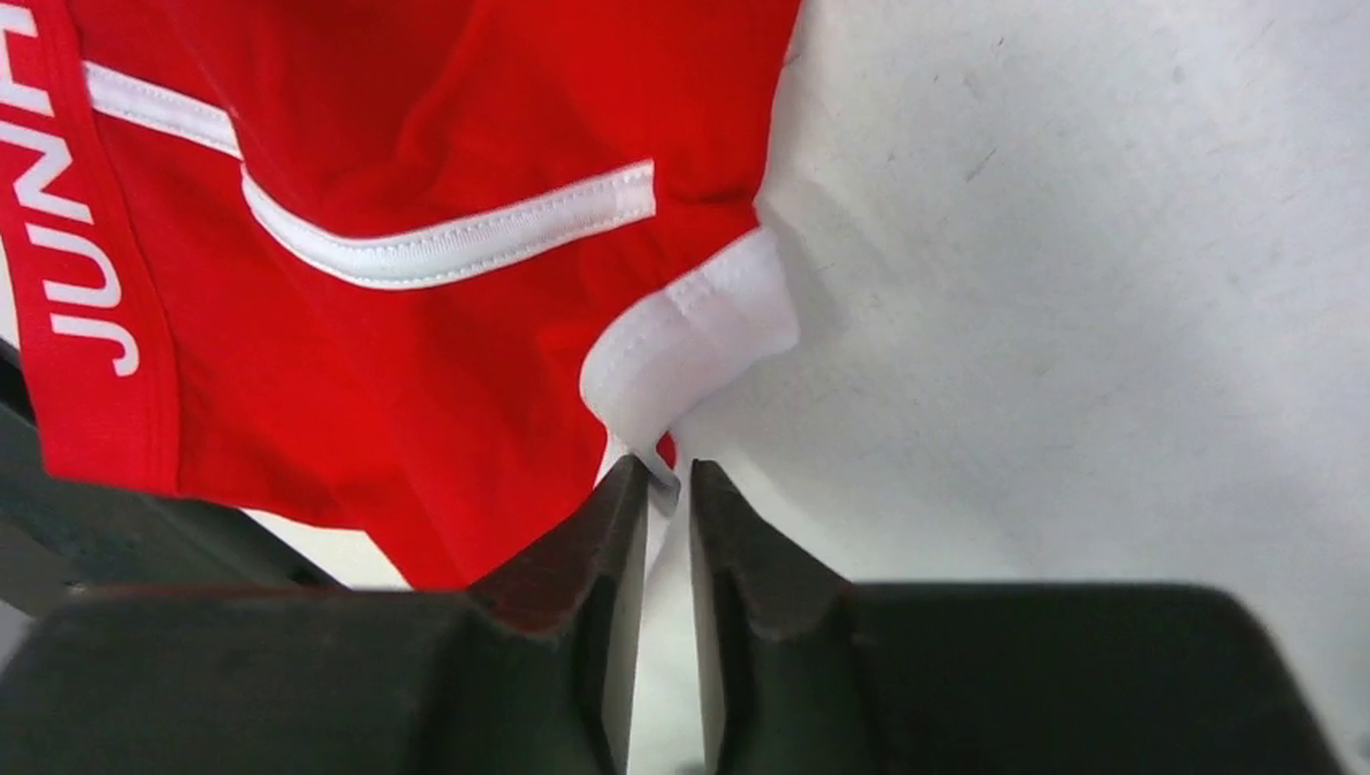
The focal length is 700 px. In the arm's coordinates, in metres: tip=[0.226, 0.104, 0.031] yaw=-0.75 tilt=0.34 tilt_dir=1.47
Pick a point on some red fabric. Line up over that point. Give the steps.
Red fabric: pixel (563, 92)
Where the gripper would land: (687, 407)
Error right in the image ~ -0.024 m
Error up in the image ~ 0.071 m
Image right, in the arm's axes = (cos(yaw), sin(yaw)) = (cos(-0.75), sin(-0.75)) = (0.732, -0.682)
Image up, in the arm's axes = (-sin(yaw), cos(yaw)) = (0.682, 0.732)
Move = error right * image right + error up * image up = -0.024 * (0.732, -0.682) + 0.071 * (0.682, 0.732) = (0.031, 0.068) m
New position = tip + move = (0.226, 0.104) + (0.031, 0.068) = (0.257, 0.172) m
Length of the move = sqrt(0.031**2 + 0.068**2) = 0.075 m
Lined up before moving (within 0.02 m)? 0.075 >= 0.02, so no
